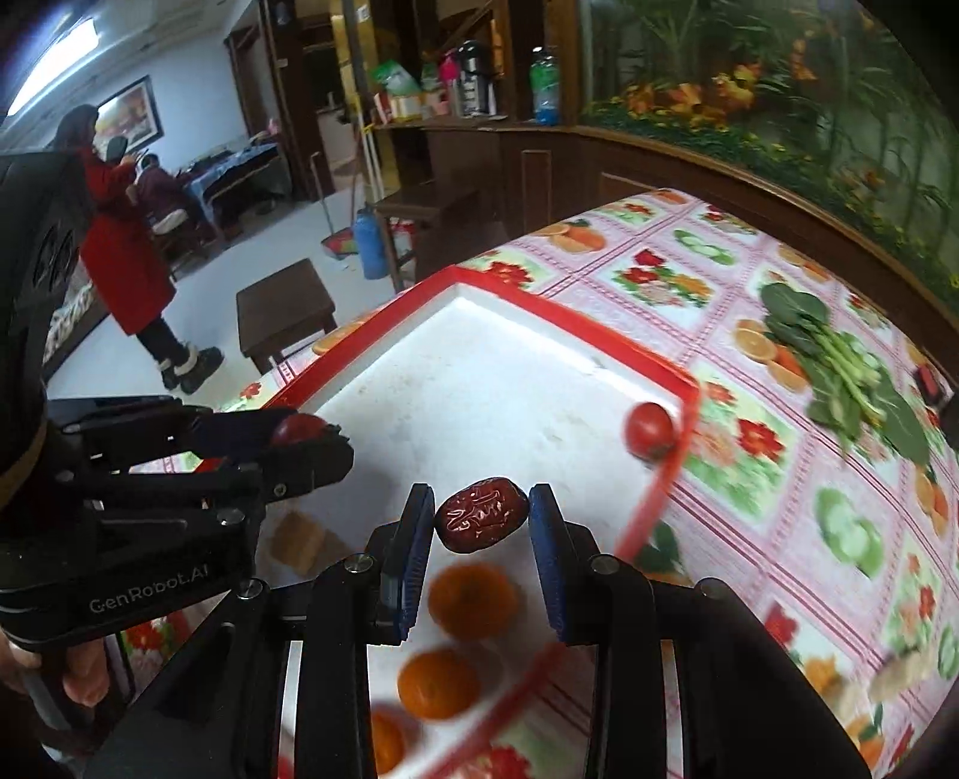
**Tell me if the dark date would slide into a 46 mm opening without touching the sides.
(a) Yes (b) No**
(a)

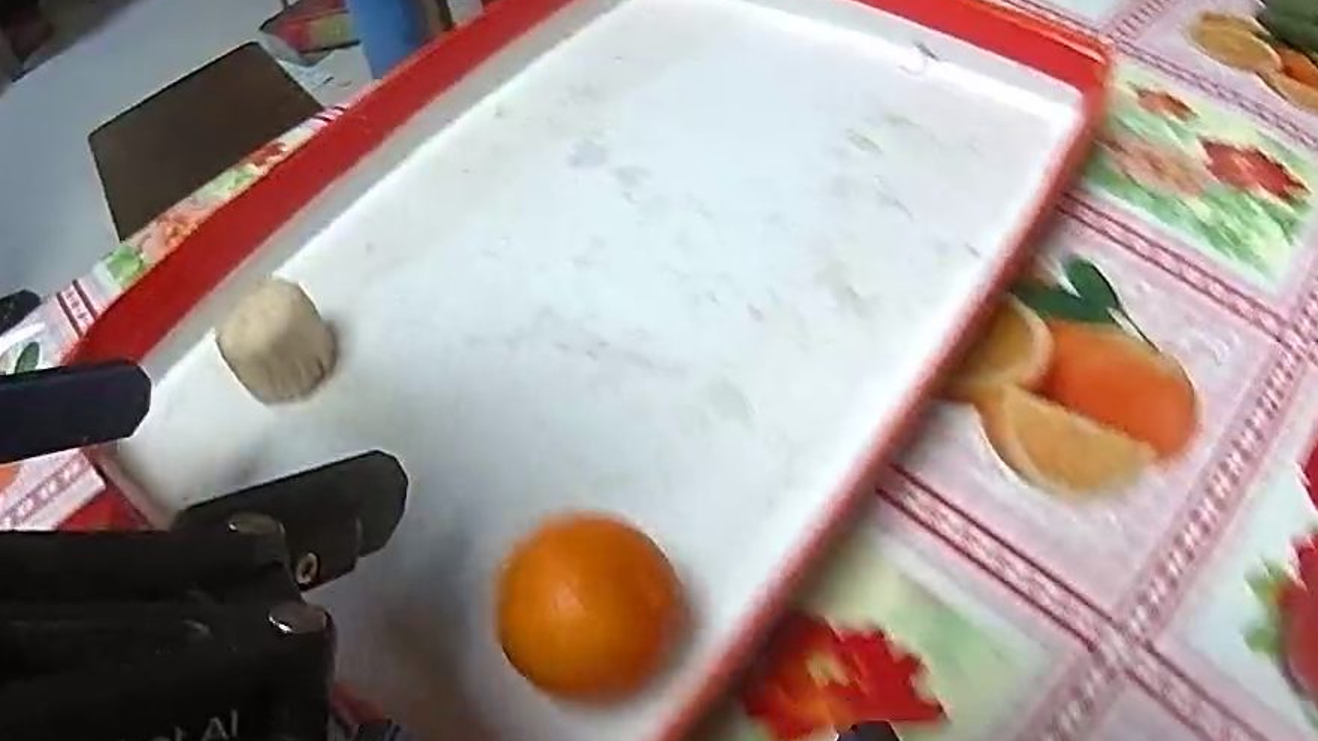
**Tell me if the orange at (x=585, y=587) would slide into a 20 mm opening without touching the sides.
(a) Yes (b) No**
(b)

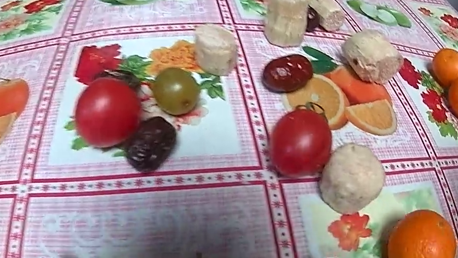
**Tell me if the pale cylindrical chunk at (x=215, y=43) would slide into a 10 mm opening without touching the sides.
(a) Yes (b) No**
(b)

